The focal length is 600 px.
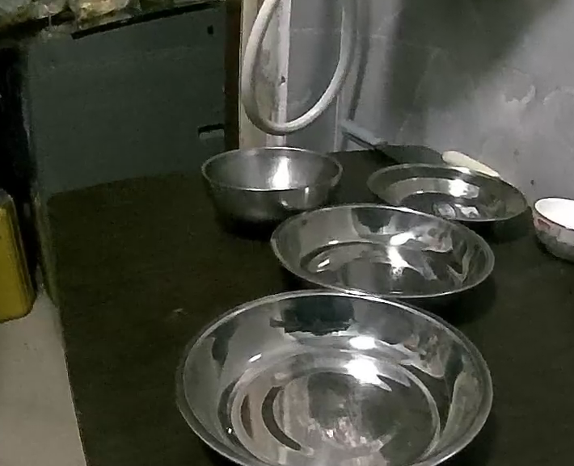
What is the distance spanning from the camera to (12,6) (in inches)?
65.46

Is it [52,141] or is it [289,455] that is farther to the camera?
[52,141]

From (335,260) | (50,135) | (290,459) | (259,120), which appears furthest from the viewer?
(50,135)

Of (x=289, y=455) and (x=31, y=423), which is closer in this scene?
(x=289, y=455)

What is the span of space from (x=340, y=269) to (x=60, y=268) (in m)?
0.24

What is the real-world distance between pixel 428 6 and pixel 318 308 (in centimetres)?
54.0

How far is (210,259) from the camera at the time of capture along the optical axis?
49.0 cm

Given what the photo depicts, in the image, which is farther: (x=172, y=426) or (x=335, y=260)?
(x=335, y=260)

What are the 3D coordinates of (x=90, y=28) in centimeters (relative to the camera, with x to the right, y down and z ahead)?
(-39.7, -41.8, 111.5)

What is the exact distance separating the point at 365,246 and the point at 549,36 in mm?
310

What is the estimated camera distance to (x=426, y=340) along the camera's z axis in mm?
342

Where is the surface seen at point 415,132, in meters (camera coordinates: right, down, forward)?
(0.169, -0.142, 0.809)

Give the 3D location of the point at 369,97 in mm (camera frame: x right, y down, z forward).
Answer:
(118, -208, 897)

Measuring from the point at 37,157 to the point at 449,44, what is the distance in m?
0.82

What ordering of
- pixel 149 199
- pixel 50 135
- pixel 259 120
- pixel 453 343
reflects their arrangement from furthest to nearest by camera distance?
pixel 50 135 > pixel 259 120 > pixel 149 199 > pixel 453 343

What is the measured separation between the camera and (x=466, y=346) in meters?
0.33

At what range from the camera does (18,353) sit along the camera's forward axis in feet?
5.14

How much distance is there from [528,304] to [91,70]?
997mm

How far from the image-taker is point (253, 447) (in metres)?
0.28

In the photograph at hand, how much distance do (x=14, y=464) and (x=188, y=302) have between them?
1.03 metres

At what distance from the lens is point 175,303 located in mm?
430

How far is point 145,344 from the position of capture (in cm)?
38.1

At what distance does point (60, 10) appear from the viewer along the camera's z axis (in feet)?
4.85
